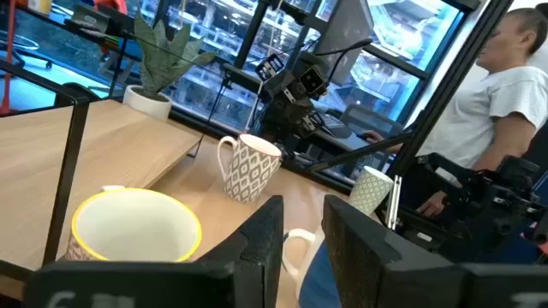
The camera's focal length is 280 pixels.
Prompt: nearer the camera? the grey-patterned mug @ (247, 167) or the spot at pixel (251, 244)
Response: The nearer one is the spot at pixel (251, 244).

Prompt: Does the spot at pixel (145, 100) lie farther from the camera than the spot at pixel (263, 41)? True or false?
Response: false

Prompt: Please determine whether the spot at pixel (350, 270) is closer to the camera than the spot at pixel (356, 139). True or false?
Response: true

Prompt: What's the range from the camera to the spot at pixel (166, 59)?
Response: The spot at pixel (166, 59) sits about 21.9 in away.

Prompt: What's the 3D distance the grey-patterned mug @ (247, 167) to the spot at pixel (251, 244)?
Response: I'd say 16.6 in.

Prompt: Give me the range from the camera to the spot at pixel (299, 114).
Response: Looks like 22.8 in.

